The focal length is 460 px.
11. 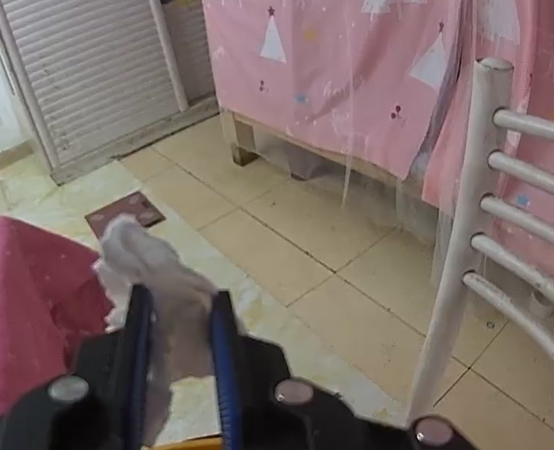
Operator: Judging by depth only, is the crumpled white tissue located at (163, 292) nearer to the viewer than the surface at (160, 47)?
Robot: Yep
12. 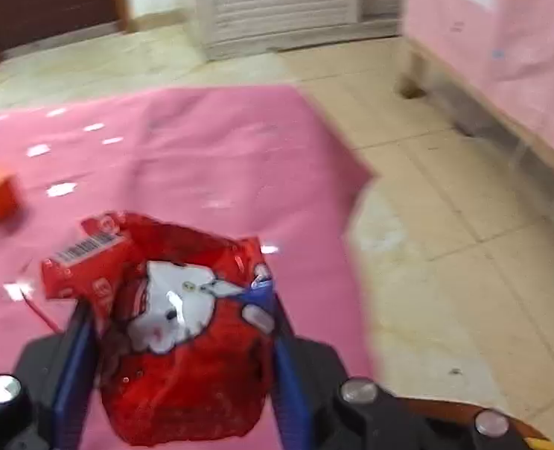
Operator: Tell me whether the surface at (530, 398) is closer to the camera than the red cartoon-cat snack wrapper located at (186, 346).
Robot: Nope
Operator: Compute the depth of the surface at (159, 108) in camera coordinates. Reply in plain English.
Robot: The surface at (159, 108) sits about 0.3 meters away.
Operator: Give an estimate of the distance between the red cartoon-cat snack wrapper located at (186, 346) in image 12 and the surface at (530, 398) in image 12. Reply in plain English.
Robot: 1.1 meters or so.
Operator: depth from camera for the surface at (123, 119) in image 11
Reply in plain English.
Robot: That's 2.1 meters.
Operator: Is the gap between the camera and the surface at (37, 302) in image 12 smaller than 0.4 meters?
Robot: Yep
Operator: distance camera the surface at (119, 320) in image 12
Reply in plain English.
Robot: Depth: 0.1 meters.
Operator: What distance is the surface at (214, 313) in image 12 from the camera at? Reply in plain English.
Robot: It's roughly 0.1 meters from the lens.
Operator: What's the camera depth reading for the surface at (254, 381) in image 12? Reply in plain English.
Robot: About 0.1 meters.
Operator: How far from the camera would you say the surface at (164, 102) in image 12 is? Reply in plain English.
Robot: It's 0.3 meters away.
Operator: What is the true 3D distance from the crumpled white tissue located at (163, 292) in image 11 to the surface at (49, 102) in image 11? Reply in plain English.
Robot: It's about 2.1 meters.
